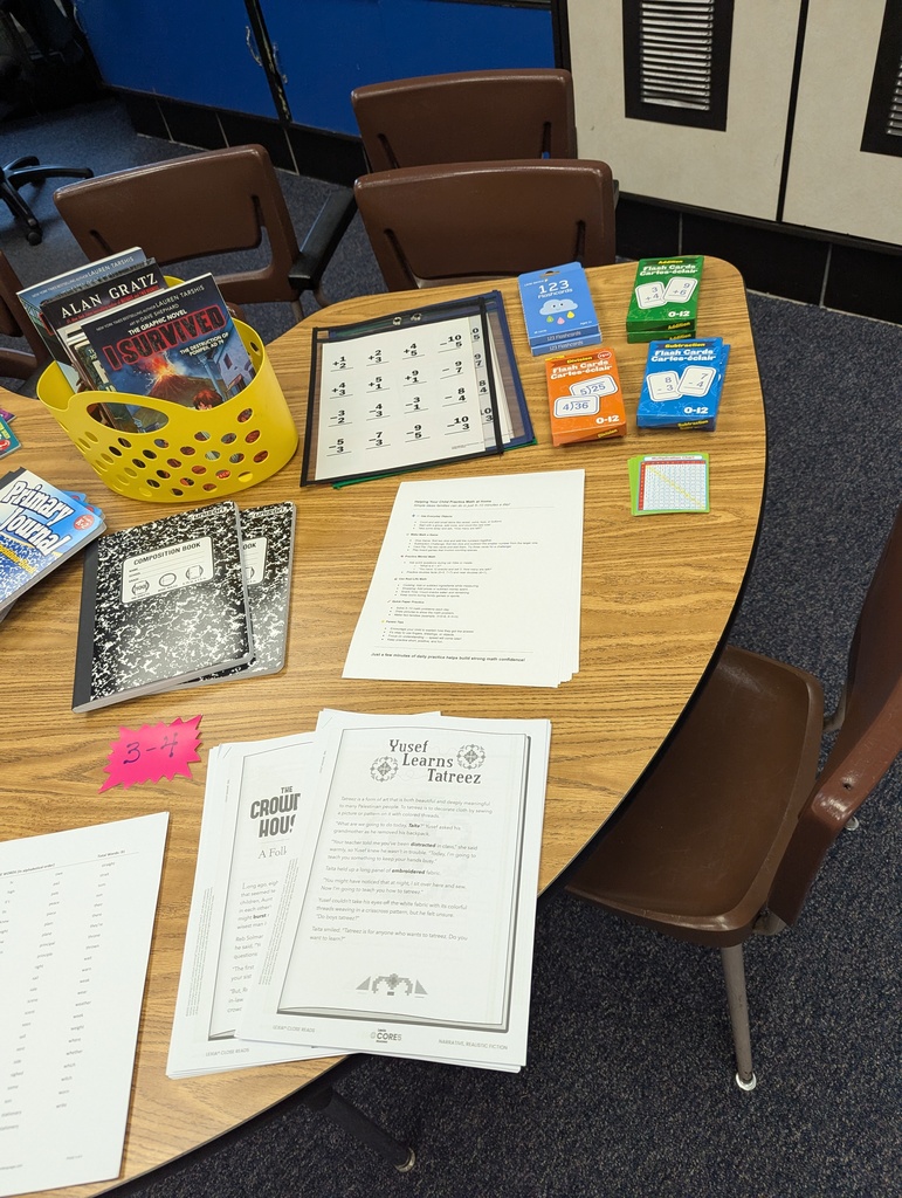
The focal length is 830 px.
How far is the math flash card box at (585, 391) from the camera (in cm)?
100.3
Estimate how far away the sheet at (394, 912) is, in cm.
69.6
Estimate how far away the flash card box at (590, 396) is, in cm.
100.3
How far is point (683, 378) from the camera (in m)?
0.950
